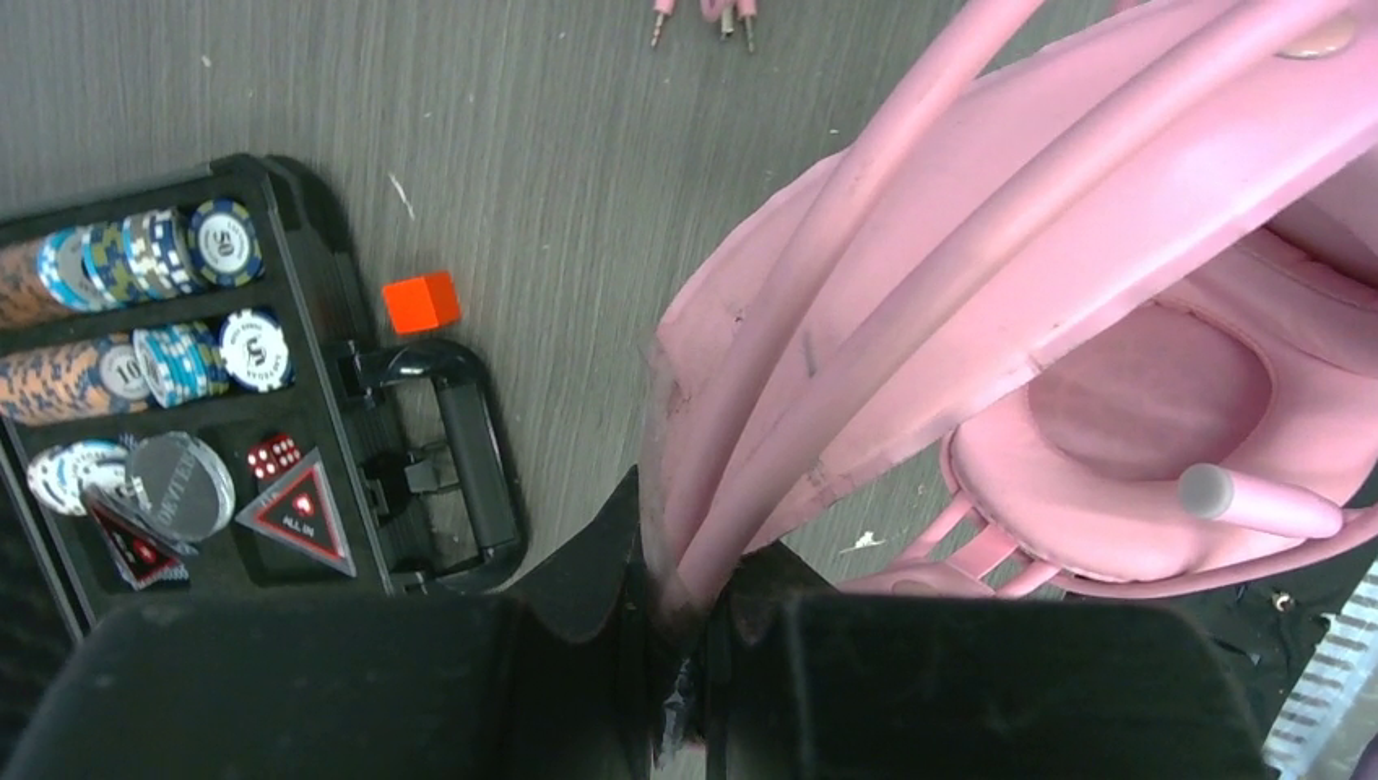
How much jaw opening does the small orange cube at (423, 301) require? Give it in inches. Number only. 1.3
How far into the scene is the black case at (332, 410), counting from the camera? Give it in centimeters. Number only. 33.5
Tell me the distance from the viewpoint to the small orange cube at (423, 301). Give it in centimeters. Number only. 34.2
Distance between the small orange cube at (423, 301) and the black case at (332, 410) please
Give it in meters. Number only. 0.067
